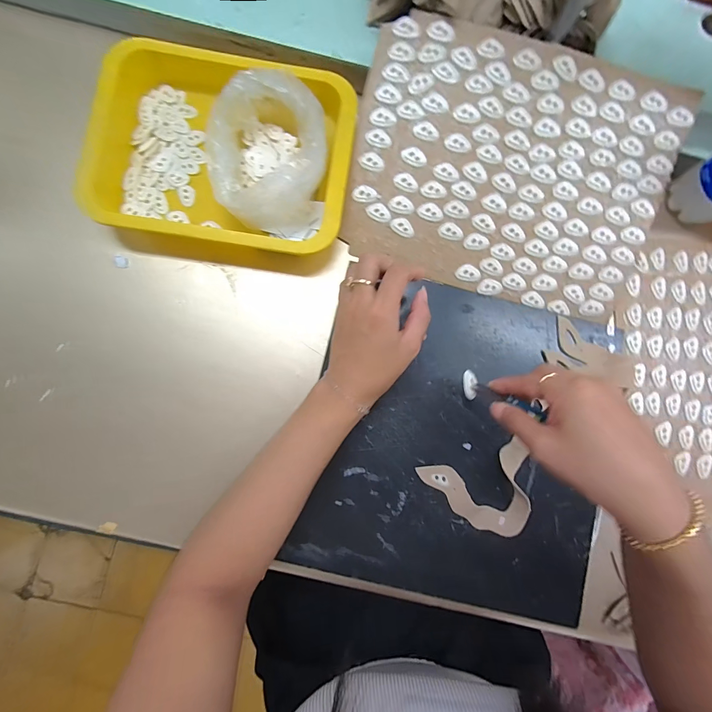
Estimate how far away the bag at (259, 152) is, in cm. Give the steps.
Edges: (266, 68), (266, 232)
Actual size ≈ 16.6 cm
Apparent size = 232 - 68 = 164 px
Focal length ≈ 340 px
Depth = focal length · actual size / apparent size = 340 · 16.6 / 164 = 34.4 cm
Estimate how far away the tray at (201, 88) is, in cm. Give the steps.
Edges: (87, 125), (349, 169)
Actual size ≈ 27.1 cm
Apparent size = √((349 - 87)² + (169 - 125)²) = 266 px
Depth = focal length · actual size / apparent size = 340 · 27.1 / 266 = 34.6 cm
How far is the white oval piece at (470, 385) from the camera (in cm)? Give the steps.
Edges: (470, 370), (468, 400)
Actual size ≈ 2.9 cm
Apparent size = √((470 - 468)² + (400 - 370)²) = 30 px
Depth = focal length · actual size / apparent size = 340 · 2.9 / 30 = 32.9 cm
